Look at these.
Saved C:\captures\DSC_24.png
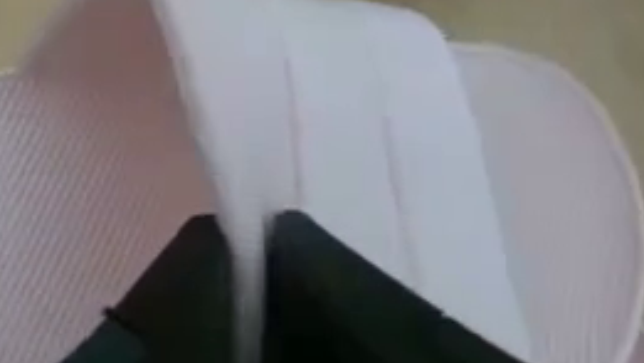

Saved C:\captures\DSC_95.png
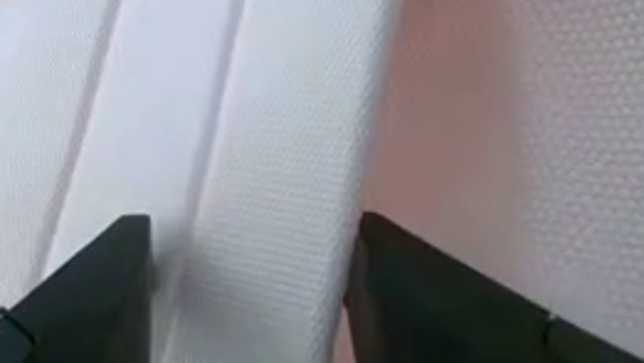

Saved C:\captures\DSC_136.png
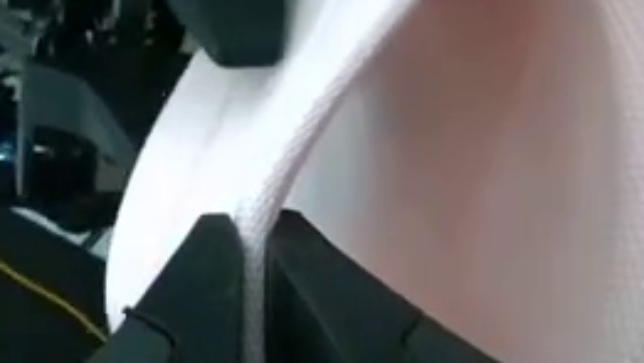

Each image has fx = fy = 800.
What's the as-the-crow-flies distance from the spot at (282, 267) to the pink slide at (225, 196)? 2.4 centimeters
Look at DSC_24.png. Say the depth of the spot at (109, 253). 14.7 centimeters
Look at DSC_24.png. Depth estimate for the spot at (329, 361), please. 7.9 centimeters
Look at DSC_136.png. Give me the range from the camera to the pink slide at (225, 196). 11.0 centimeters
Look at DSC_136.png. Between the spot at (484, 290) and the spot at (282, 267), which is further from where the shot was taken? the spot at (484, 290)
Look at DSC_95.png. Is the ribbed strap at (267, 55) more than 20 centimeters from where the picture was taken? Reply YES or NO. NO
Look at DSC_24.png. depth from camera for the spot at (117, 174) 14.8 centimeters
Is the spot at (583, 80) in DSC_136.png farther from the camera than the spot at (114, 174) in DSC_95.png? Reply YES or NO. YES
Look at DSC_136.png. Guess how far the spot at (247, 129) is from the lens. 11.8 centimeters
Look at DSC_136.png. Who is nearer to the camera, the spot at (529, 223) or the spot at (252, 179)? the spot at (252, 179)
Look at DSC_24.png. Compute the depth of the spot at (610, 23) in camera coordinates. 30.0 centimeters
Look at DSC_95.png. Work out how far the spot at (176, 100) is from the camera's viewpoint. 11.0 centimeters
